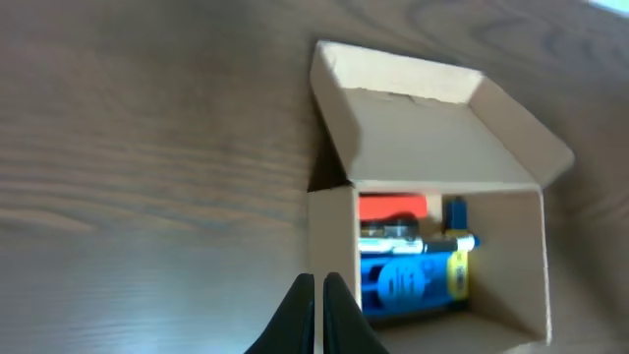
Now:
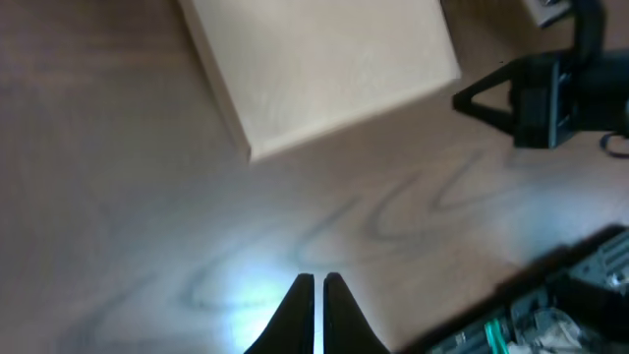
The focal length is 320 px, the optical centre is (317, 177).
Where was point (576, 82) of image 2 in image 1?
out of view
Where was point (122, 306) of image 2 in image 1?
out of view
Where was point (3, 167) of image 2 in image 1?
[64, 306]
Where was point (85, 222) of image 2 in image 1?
out of view
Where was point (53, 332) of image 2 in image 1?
out of view
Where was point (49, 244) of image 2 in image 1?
out of view
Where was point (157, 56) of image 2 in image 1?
[253, 220]
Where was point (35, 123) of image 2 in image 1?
[115, 264]
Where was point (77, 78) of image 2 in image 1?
[172, 226]
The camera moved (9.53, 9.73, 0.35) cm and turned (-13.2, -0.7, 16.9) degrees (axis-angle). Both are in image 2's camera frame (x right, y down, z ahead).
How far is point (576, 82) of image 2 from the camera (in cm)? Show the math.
Match in image 1: out of view, so can't triangulate
Estimated depth: about 22.6 cm
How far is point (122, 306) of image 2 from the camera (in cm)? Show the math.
Match in image 1: out of view, so can't triangulate
Estimated depth: about 28.8 cm
